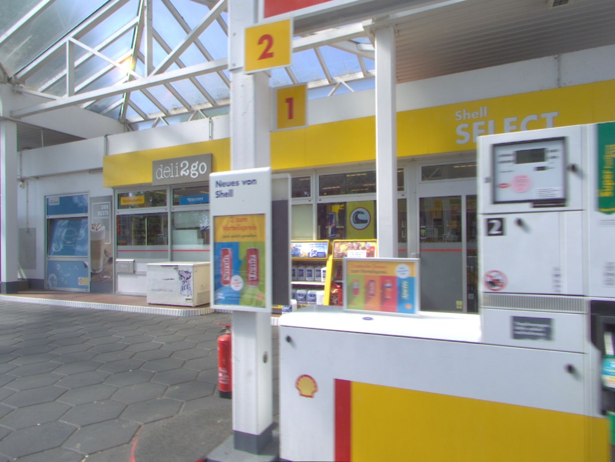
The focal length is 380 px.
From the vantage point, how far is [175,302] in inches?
326

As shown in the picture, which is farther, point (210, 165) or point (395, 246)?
point (210, 165)

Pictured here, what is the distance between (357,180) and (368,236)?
91.9 inches

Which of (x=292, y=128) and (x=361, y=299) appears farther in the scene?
(x=361, y=299)

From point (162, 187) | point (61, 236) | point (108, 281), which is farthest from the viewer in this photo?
point (61, 236)

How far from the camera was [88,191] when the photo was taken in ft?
35.7

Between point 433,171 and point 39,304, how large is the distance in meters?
9.94

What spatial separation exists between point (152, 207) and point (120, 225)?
200 centimetres

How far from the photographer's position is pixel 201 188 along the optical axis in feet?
34.6

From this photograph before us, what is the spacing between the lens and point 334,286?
6910mm

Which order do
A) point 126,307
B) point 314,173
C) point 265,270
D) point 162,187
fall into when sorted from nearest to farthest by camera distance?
point 265,270 → point 314,173 → point 126,307 → point 162,187

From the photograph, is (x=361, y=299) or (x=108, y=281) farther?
(x=108, y=281)

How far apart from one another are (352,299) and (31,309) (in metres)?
7.51

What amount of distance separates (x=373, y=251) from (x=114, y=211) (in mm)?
7520

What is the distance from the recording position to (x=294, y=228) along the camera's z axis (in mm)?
2619

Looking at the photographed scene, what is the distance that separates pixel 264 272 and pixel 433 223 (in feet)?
31.6

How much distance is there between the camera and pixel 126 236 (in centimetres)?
1115

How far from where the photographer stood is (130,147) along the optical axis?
32.6 feet

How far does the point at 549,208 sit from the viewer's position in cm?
165

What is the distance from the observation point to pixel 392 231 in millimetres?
6335

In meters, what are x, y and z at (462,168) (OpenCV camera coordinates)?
(3.24, -1.26, 7.95)

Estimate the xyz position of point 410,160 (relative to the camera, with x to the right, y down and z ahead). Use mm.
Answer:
(1943, -1272, 7168)

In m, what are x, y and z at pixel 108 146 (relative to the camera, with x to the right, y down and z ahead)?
(-5.42, -2.22, 10.29)
